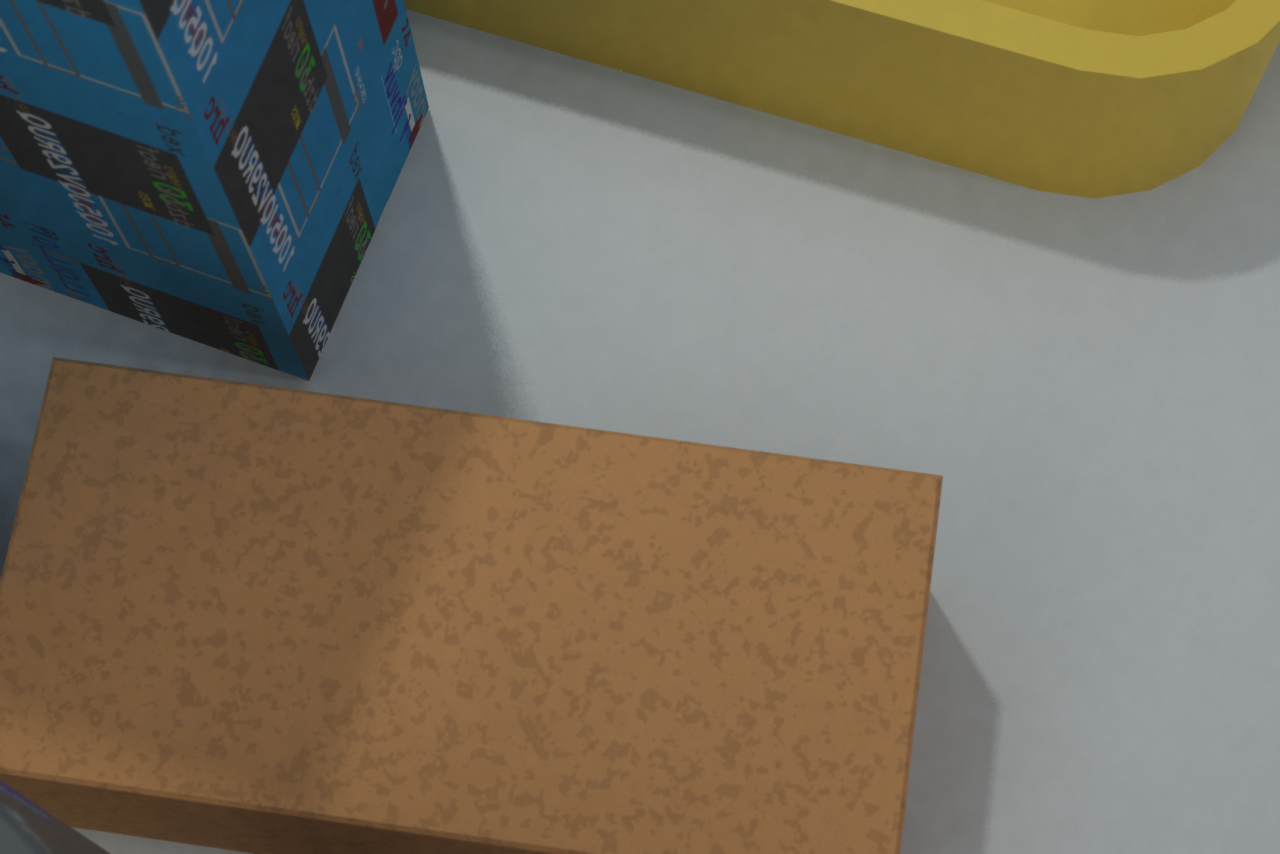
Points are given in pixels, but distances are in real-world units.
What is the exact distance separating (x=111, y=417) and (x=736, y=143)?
0.14 metres

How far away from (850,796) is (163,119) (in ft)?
0.47

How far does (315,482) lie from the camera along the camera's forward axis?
39.4 cm

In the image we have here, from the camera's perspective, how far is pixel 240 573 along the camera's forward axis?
1.277ft

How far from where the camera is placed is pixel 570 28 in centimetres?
46.6

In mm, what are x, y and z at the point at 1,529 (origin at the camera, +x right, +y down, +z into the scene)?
(-116, 19, 450)

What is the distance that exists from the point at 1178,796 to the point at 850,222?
0.12 metres

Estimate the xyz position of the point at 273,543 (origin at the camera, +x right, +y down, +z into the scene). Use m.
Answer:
(-0.058, 0.018, 0.391)

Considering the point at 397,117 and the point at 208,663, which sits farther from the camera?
the point at 397,117

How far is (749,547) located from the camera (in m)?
0.39

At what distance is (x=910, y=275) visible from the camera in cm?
46.2

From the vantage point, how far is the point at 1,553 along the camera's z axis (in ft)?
1.47

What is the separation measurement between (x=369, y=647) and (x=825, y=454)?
0.344 ft

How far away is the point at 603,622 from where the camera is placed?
1.265 ft

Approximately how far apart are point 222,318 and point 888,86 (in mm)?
126

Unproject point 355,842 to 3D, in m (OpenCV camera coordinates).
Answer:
(-0.046, 0.067, 0.396)

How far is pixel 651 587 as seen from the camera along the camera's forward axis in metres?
0.39

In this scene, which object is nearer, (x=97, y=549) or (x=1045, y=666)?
(x=97, y=549)

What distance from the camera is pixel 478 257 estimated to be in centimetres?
46.5

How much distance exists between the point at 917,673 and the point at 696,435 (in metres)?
0.09
